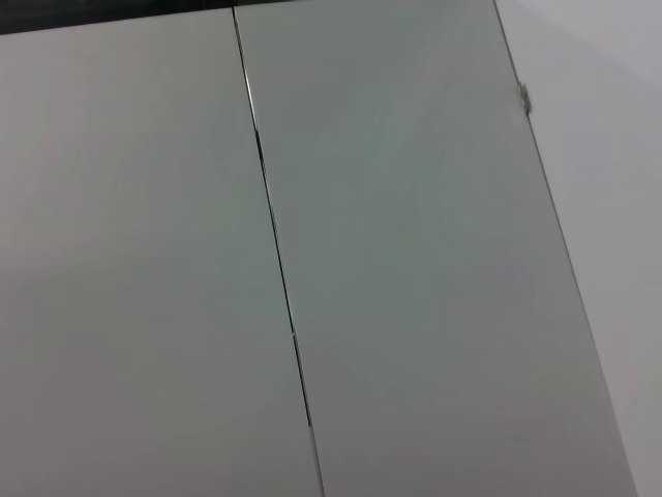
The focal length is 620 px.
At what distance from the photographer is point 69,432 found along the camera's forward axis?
0.74 meters

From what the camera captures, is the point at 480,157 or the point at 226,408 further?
the point at 480,157

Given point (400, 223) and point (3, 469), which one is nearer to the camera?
point (3, 469)

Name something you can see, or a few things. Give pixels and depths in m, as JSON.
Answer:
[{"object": "grey panelled wall", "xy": [414, 260], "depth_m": 0.840}]

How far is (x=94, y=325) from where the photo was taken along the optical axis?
77.5cm

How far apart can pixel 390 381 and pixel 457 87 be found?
0.44 m

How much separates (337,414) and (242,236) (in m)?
0.26

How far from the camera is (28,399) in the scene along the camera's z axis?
745 millimetres

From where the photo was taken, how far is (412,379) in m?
0.80

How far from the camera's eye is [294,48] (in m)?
0.91

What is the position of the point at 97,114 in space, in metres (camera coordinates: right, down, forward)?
(-0.324, -0.183, 0.852)

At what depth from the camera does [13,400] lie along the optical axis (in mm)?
743

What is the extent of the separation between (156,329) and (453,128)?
492 mm

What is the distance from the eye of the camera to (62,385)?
2.468 feet

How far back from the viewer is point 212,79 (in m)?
0.89

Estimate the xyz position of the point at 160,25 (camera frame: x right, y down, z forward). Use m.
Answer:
(-0.253, -0.320, 0.901)

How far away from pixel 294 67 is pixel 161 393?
1.582ft
